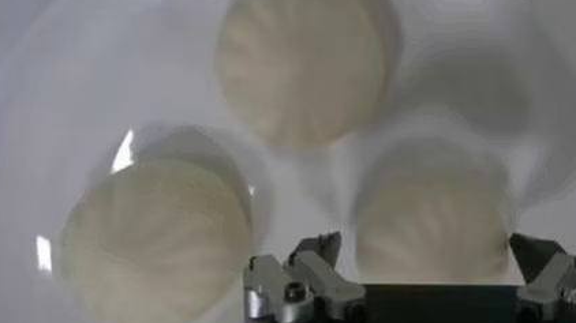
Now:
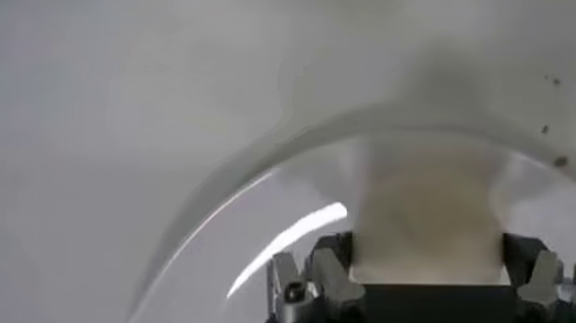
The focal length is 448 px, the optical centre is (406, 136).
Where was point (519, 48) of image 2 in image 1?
out of view
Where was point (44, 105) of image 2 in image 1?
out of view
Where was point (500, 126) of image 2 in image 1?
out of view
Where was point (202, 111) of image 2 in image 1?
out of view
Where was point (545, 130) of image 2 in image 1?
out of view
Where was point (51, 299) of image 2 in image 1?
out of view
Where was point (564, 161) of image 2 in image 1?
out of view
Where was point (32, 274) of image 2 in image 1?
out of view
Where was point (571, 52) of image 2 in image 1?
out of view
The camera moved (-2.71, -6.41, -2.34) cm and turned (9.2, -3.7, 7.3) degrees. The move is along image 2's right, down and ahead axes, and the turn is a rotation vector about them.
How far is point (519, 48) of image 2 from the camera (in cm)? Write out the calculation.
Match in image 1: out of view, so can't triangulate
Depth by eye ~ 28.5 cm
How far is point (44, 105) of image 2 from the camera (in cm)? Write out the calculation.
Match in image 1: out of view, so can't triangulate
Depth by eye ~ 26.1 cm
